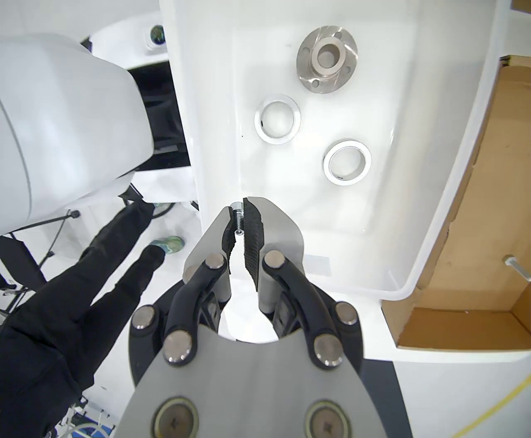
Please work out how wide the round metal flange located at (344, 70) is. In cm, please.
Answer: 5.5 cm
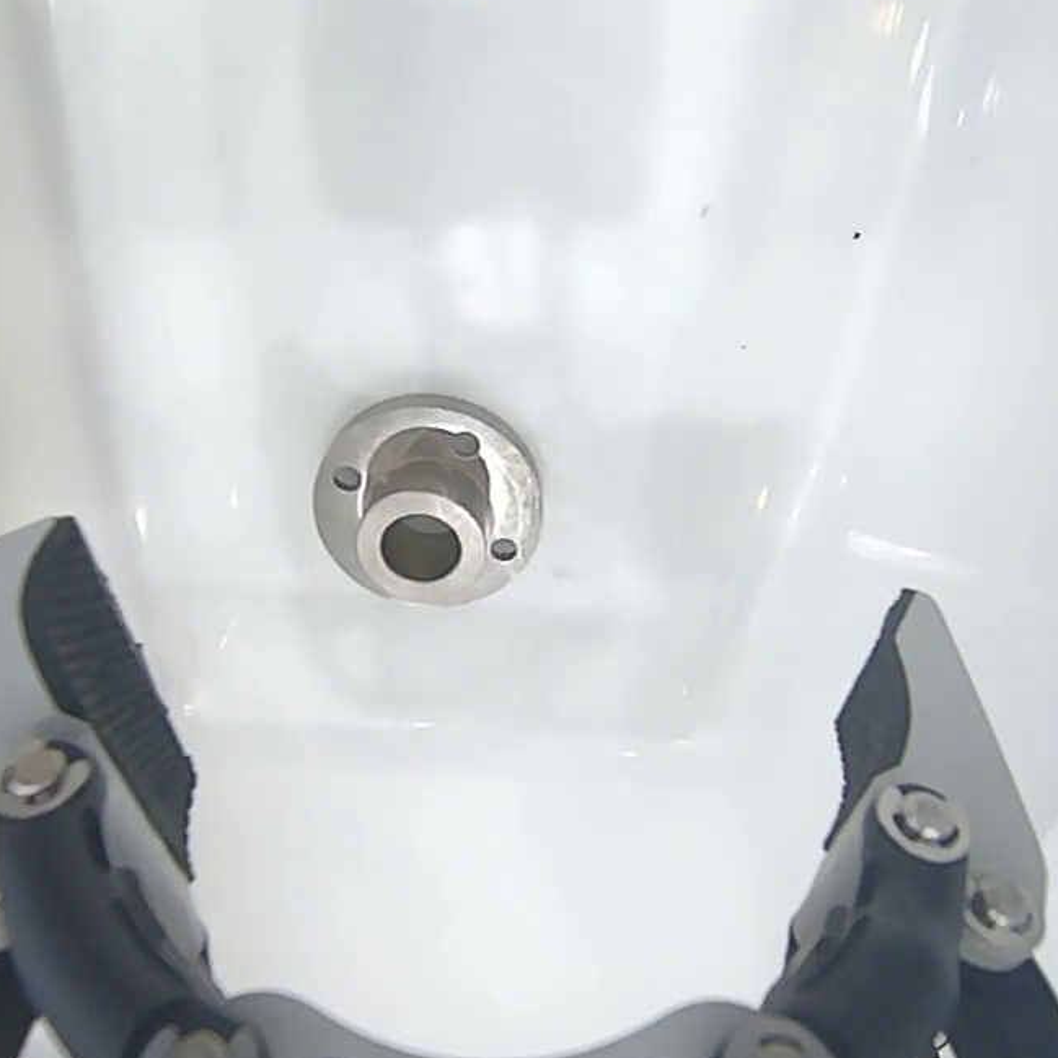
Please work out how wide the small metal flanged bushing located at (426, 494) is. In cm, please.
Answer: 5.5 cm
